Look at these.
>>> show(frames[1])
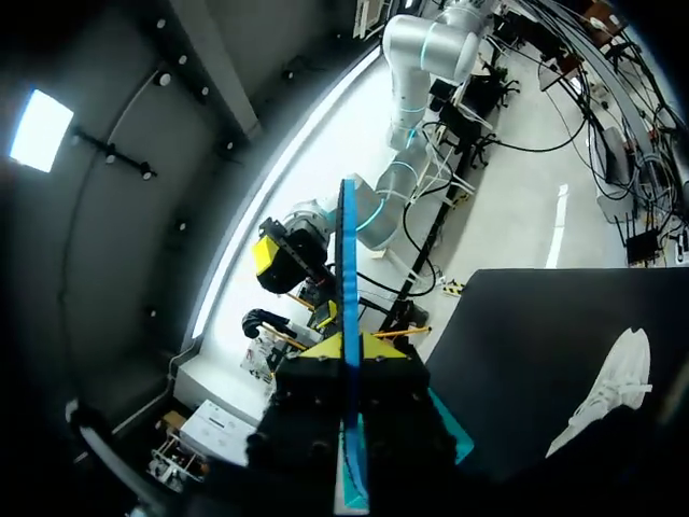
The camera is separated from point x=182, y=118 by 1.7 m.
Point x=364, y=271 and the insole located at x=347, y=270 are 3.1 m apart.
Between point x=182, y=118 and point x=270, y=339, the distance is 3.2 m.
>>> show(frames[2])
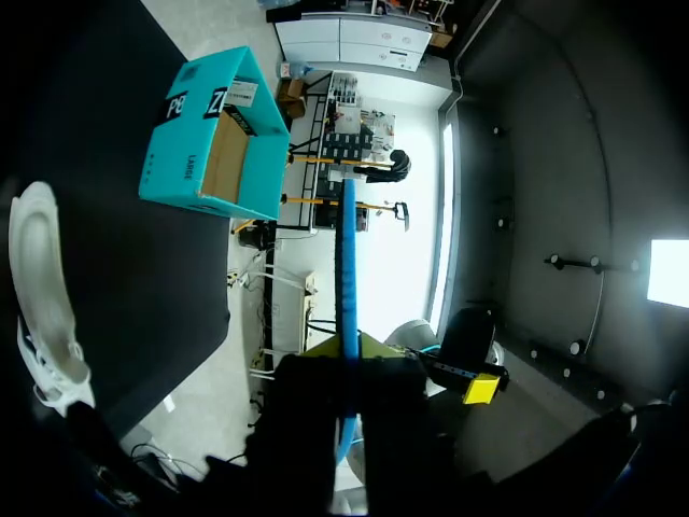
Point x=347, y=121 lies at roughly 2.8 m from the camera.
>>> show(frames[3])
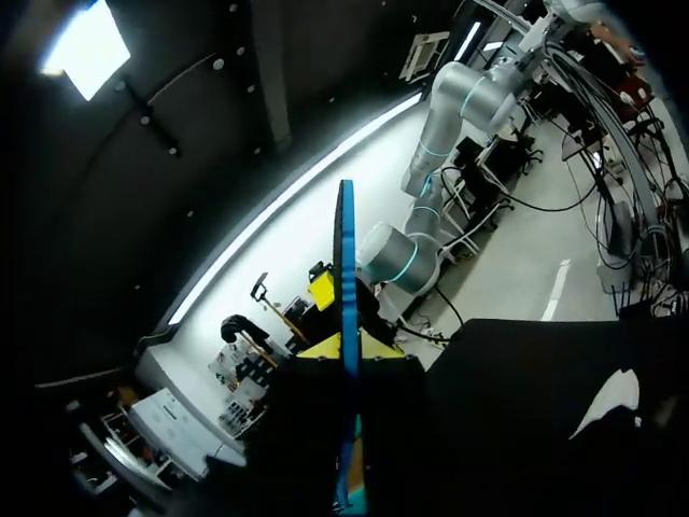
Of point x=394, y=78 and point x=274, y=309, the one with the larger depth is point x=394, y=78.
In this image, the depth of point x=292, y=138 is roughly 3.2 m.
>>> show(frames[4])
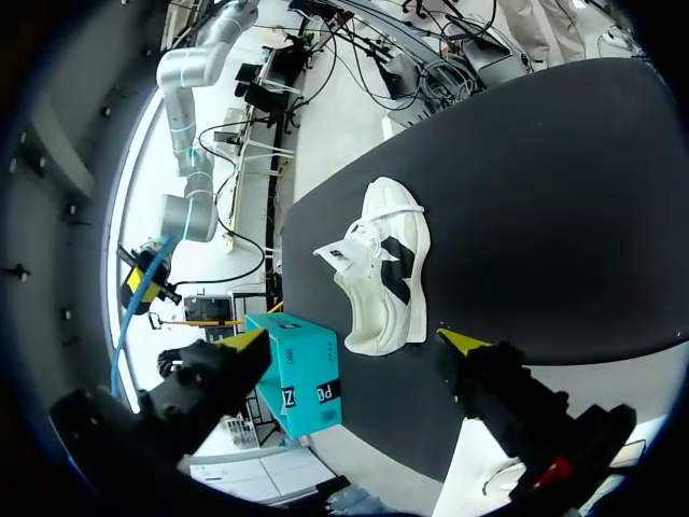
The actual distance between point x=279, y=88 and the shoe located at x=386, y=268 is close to 4.1 m.
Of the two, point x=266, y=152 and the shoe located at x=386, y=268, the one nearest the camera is the shoe located at x=386, y=268.
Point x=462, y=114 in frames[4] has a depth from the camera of 0.3 m.
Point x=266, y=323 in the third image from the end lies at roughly 3.2 m from the camera.
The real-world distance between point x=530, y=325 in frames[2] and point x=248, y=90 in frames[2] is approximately 3.3 m.
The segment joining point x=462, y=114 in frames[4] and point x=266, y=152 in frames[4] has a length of 3.5 m.
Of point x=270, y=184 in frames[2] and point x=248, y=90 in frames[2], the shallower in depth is point x=248, y=90 in frames[2].
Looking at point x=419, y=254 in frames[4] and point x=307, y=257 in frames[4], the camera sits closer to point x=419, y=254 in frames[4].
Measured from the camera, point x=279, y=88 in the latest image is 3.0 m away.
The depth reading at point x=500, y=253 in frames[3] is 2.2 m.
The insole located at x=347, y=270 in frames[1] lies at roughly 0.1 m from the camera.
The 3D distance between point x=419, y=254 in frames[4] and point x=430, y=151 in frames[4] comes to 0.2 m.
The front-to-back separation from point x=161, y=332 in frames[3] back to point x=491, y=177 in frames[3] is 0.6 m.
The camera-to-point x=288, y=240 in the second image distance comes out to 3.1 m.
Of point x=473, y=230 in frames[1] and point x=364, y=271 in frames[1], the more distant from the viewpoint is point x=364, y=271 in frames[1].
